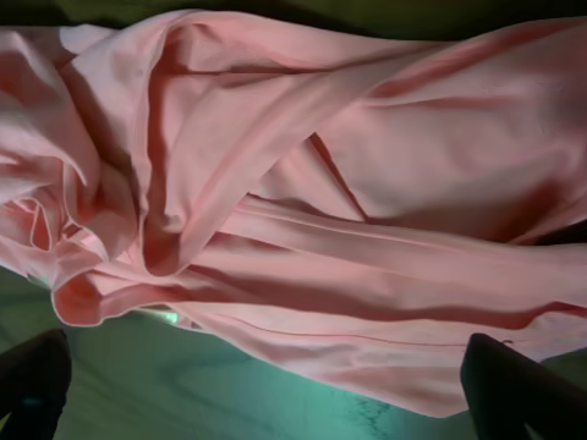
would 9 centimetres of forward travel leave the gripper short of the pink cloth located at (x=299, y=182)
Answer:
yes
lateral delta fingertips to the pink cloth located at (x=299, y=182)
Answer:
right: 16 millimetres
